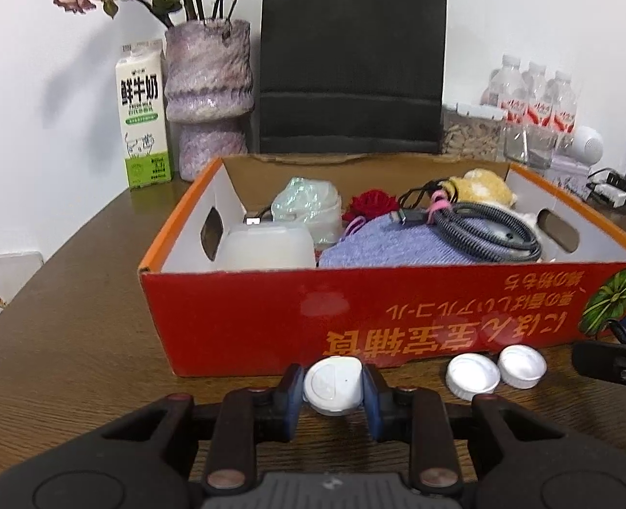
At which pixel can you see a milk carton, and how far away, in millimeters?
(143, 114), 483 millimeters

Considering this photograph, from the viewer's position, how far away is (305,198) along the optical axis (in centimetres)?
29.2

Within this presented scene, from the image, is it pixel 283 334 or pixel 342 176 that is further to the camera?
pixel 342 176

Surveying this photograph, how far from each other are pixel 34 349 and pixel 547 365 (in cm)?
36.1

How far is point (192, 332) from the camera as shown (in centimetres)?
17.3

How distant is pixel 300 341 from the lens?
17.9 centimetres

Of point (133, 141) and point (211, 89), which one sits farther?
point (133, 141)

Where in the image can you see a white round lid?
[331, 390]

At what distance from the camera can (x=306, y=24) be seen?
42.3 centimetres

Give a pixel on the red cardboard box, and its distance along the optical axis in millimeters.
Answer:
(249, 318), 169 millimeters

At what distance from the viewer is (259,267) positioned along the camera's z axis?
0.759 ft

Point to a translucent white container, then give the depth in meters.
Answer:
[266, 247], 0.246 meters

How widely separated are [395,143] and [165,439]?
49.4cm

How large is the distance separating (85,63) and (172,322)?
643 millimetres

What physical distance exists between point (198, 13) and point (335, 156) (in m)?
0.291

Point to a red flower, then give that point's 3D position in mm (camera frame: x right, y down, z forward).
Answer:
[371, 203], at (55, -49, 339)

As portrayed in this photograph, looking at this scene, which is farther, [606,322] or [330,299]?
[606,322]

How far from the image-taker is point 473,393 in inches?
6.64

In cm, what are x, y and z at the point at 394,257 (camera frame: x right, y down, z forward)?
(5.4, 0.2, 23.6)

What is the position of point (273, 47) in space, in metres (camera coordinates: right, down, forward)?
(-0.057, -0.283, 0.436)

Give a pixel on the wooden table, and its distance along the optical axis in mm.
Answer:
(69,328), 229 mm

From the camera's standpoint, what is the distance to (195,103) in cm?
45.3

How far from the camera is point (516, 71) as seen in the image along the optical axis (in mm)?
499
